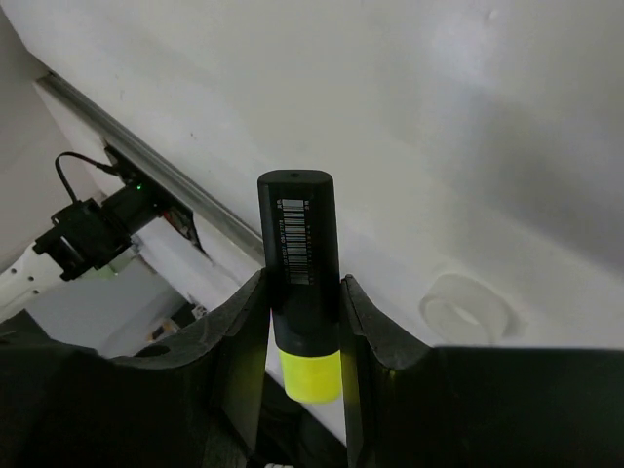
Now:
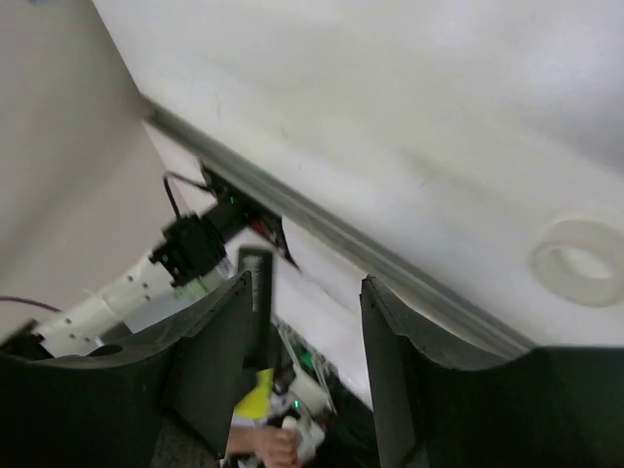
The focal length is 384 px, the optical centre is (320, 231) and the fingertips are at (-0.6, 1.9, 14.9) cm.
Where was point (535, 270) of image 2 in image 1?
[422, 316]
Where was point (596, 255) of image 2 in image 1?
[470, 313]
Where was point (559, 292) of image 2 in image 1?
[440, 336]
